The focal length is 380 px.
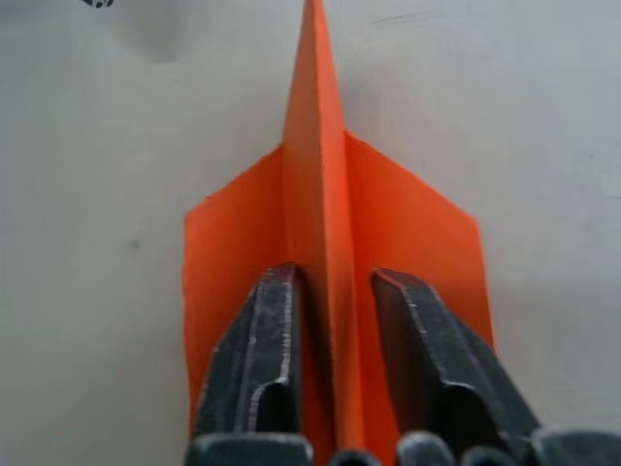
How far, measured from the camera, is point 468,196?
0.387 ft

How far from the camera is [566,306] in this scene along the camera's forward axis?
108 millimetres

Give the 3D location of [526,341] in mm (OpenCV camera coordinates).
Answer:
(59, 30, 104)

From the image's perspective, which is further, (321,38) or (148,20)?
(148,20)

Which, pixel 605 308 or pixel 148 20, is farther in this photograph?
pixel 148 20

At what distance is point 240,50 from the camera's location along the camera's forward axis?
5.42 inches

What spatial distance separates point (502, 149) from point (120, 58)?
0.14m

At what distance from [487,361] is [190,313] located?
0.250 feet

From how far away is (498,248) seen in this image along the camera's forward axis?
113 millimetres

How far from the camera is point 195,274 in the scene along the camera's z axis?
110 mm

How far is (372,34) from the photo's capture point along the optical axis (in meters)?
0.14

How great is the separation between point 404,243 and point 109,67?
0.12 metres

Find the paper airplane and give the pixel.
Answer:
(330, 243)

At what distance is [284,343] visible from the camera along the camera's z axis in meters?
0.07

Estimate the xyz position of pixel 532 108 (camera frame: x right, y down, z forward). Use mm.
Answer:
(75, -42, 128)

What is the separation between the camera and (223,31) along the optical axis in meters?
0.14

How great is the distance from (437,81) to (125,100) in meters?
0.11
